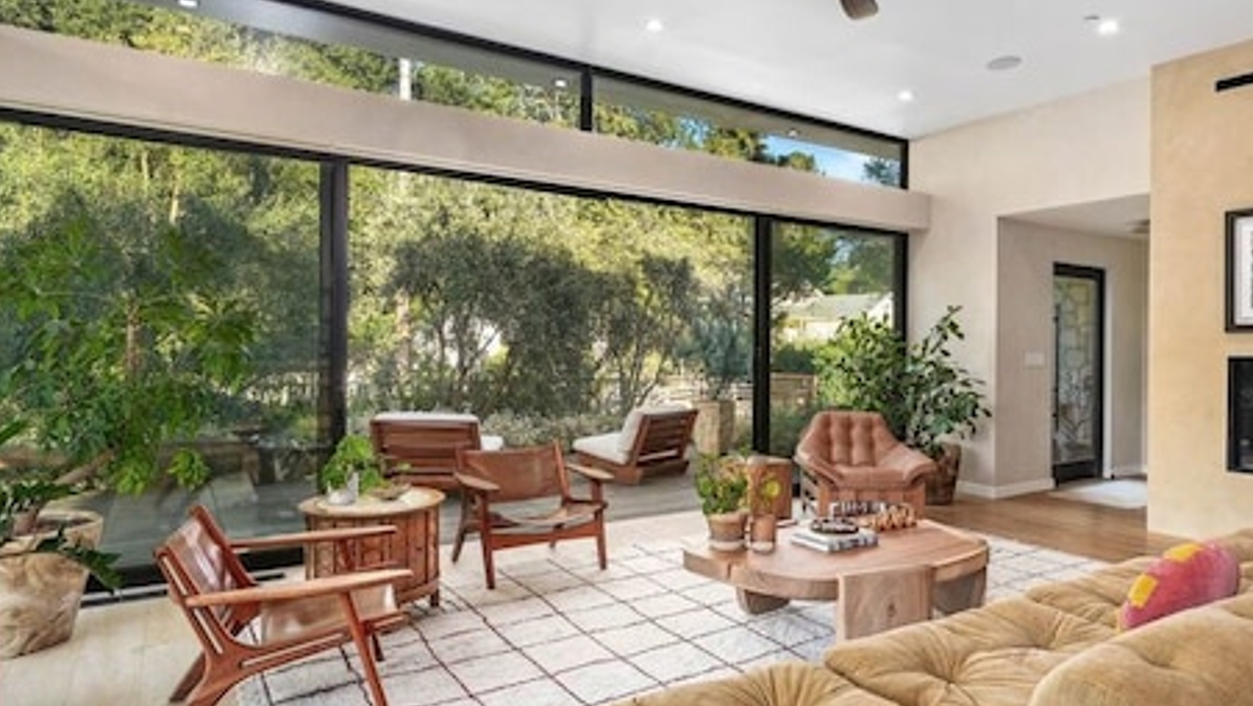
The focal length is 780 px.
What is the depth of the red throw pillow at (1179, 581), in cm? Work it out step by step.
Edges: (1118, 615), (1240, 575)
True span ~ 32.2 cm
Span in pixels = sqrt((1240 - 1118)**2 + (615 - 575)**2) = 128 px
Depth = focal length * true span / span in pixels = 780 * 32.2 / 128 = 196.2 cm
